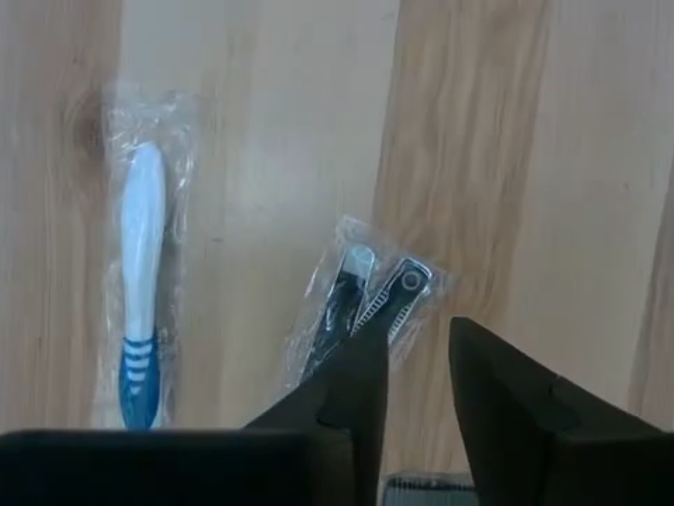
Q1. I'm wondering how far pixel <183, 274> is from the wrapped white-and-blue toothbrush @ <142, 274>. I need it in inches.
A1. It comes to 0.5 in.

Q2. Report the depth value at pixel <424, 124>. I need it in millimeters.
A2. It's roughly 140 mm from the lens.

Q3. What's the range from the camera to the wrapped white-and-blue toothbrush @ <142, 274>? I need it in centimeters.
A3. The wrapped white-and-blue toothbrush @ <142, 274> sits about 14.9 cm away.

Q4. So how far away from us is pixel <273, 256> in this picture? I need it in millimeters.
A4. Roughly 151 mm from the viewpoint.

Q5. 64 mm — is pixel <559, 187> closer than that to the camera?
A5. no

